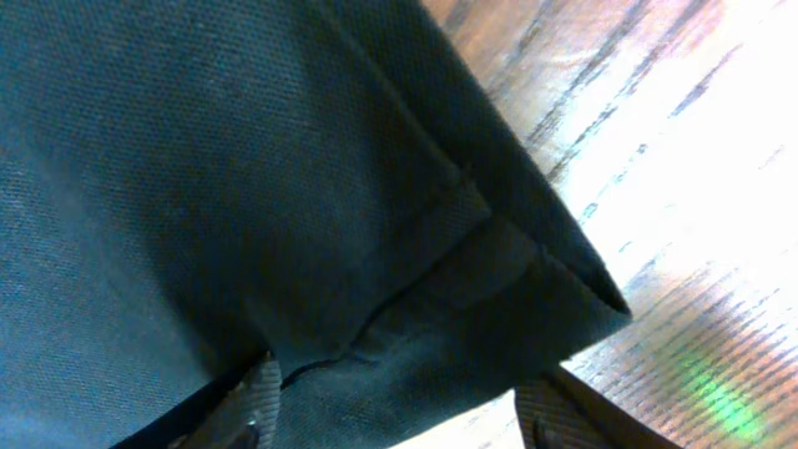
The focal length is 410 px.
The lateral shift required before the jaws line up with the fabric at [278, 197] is 2.1cm left.
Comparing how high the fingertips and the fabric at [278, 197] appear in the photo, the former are lower.
